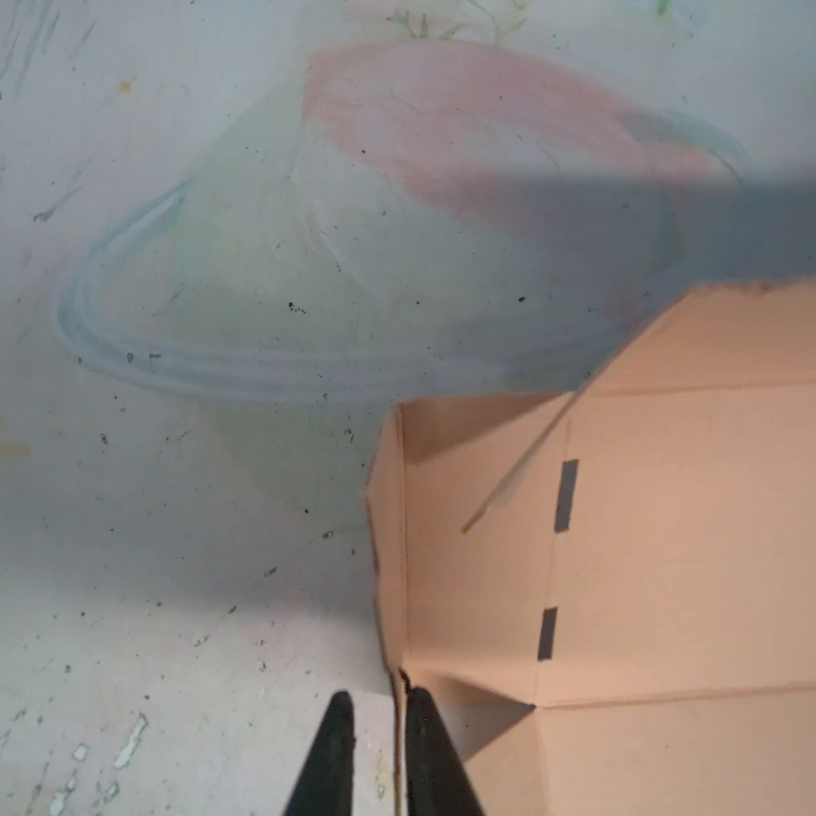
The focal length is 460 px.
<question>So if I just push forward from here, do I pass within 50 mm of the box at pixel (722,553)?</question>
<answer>Nope.</answer>
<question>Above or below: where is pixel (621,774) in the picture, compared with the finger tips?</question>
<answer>Below.</answer>
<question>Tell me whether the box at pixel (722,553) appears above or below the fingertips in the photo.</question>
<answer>Above.</answer>
